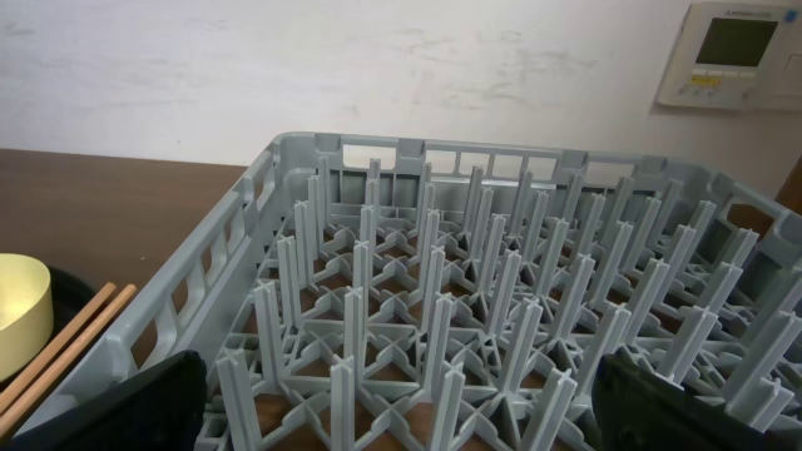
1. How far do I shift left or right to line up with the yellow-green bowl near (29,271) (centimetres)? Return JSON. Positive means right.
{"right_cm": -28.6}
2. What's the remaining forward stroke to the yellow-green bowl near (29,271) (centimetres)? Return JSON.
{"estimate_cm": 19.5}
